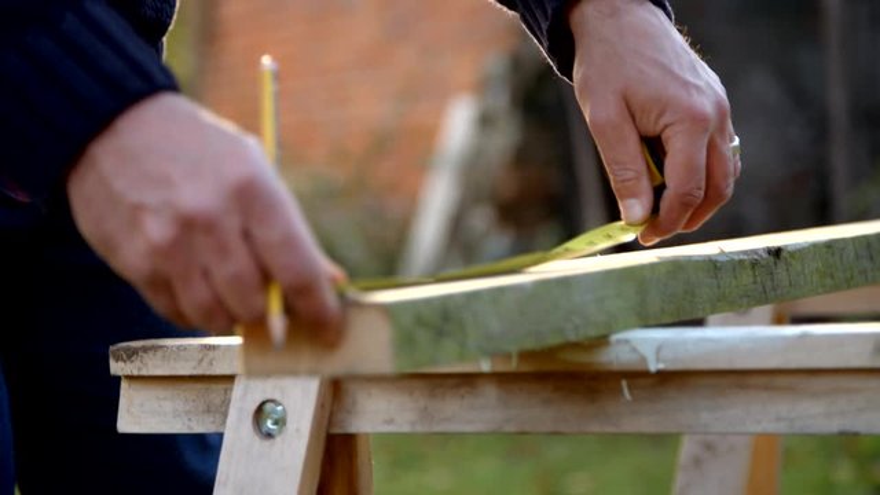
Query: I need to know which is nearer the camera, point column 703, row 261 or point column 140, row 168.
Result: Point column 140, row 168 is nearer the lens.
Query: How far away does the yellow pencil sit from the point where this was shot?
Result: Roughly 140 cm.
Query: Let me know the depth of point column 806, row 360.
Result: Roughly 166 cm.
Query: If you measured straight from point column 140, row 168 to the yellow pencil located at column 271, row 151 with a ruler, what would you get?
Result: About 8 cm, straight-line.
